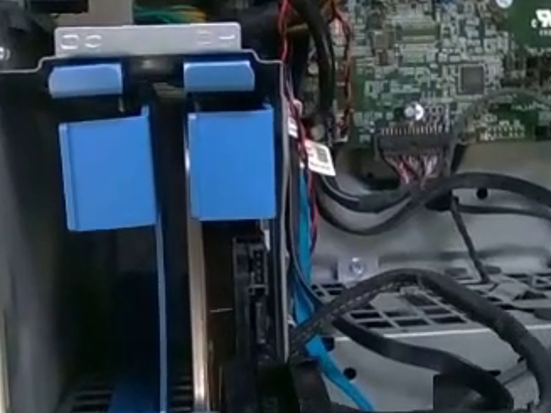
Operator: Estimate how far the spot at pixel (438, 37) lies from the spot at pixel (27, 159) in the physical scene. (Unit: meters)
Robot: 0.203
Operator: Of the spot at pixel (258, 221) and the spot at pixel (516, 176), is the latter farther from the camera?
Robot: Yes
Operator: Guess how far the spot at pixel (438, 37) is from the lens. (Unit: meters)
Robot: 0.305
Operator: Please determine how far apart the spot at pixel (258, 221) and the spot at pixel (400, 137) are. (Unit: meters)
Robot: 0.151
